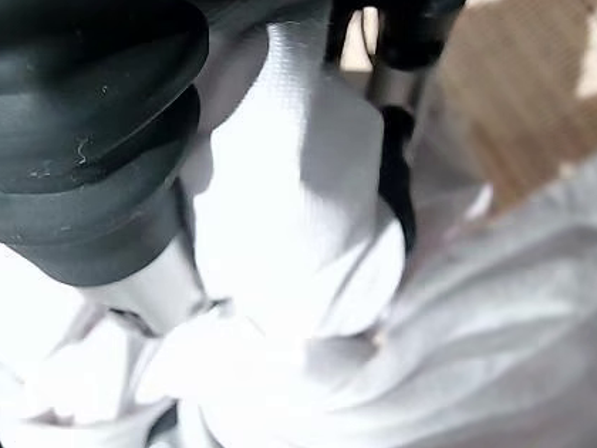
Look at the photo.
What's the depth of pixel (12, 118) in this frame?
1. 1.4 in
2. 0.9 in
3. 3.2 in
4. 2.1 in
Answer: 4
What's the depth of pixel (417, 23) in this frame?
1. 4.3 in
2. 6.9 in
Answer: 1
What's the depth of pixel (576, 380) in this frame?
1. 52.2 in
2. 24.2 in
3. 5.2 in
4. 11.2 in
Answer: 3
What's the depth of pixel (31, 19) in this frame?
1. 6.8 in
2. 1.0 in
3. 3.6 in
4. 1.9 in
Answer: 4
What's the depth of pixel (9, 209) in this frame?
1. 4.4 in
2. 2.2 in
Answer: 2
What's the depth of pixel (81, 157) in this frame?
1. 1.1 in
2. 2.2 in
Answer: 2
